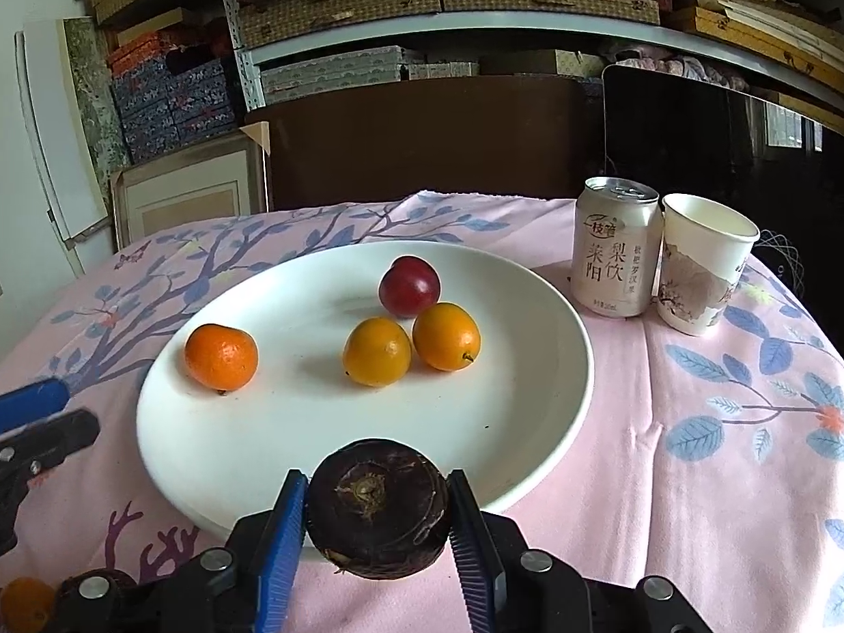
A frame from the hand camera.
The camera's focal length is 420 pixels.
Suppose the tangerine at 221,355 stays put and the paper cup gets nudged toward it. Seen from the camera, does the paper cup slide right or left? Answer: left
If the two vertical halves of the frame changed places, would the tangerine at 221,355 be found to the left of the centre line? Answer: no
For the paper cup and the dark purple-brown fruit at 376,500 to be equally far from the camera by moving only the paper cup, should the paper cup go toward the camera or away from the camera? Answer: toward the camera
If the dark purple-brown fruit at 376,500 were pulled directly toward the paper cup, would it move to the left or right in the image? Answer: right
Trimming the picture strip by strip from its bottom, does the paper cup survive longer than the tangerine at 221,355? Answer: yes
